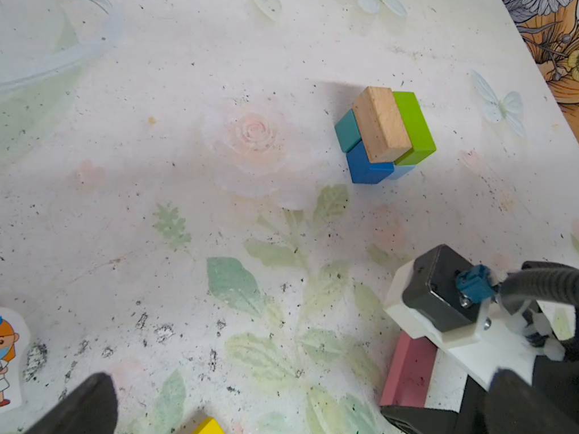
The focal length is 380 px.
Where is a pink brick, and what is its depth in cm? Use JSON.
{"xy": [407, 372], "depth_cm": 29.7}
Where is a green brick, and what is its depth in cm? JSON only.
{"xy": [413, 126], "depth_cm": 35.5}
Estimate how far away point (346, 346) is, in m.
0.304
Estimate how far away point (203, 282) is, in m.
0.275
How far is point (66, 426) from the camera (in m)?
0.076
